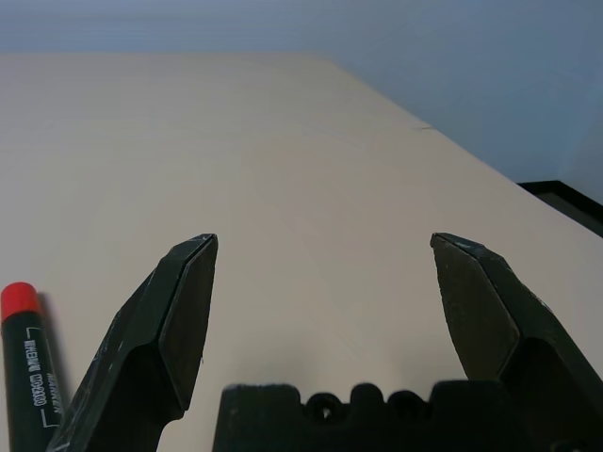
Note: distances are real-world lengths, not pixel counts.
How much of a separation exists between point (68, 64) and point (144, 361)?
82.5 centimetres

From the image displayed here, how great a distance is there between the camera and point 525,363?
7.7 centimetres

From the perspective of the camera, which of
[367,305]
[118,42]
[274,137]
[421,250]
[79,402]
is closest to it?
[79,402]

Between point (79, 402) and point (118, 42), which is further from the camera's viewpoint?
point (118, 42)

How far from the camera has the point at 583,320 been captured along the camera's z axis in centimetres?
21.9

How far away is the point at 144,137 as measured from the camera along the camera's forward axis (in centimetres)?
44.5

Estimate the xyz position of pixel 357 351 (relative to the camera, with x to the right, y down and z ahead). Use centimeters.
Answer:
(3.3, 6.6, 19.5)

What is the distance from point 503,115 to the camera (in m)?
1.008

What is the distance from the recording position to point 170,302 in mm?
85

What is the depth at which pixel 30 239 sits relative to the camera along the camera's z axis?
0.267 m

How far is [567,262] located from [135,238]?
1.038ft

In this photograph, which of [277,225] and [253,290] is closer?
[253,290]

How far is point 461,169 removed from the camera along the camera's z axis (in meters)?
0.399

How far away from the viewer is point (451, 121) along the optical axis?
0.985 m

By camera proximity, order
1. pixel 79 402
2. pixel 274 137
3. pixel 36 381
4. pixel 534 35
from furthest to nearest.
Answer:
pixel 534 35
pixel 274 137
pixel 36 381
pixel 79 402

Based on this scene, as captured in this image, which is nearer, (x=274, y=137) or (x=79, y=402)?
(x=79, y=402)

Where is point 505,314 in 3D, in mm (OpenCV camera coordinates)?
(45, 19, 79)

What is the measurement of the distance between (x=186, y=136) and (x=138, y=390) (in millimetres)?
417

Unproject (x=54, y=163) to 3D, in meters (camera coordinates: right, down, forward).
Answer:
(-0.248, -0.064, 0.378)

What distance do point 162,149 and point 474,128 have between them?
0.893m

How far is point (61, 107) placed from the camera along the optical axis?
1.712 ft

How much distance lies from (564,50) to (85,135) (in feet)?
3.614

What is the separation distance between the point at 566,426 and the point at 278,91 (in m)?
0.617
